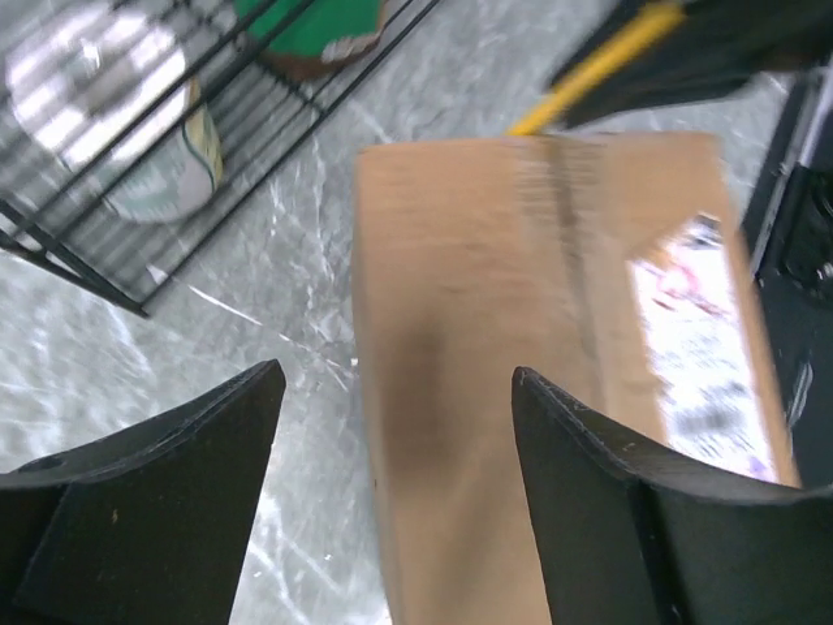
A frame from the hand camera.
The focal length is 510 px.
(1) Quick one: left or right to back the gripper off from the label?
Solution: Left.
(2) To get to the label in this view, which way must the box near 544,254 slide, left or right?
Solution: Right.
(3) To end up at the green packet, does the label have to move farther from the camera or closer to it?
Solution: Farther.
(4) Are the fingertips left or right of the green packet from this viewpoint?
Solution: Right.
